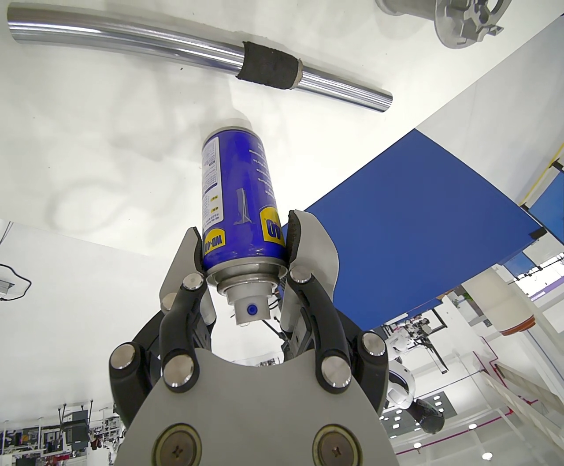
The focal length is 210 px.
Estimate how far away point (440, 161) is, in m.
0.52
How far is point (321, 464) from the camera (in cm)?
4.3
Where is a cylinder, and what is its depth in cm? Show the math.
Position in the image: (243, 238)
Endpoints: (203, 230), (279, 219)
Size in pixels = √((279 − 203)² + (230 − 219)²) = 77 px
Physical size ≈ 4.0 cm
Distance = focal length × physical size / size in pixels = 210 × 4.0 / 77 = 10.9 cm
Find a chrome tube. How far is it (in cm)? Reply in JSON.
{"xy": [97, 26], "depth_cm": 8.4}
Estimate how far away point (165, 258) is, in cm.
24.0
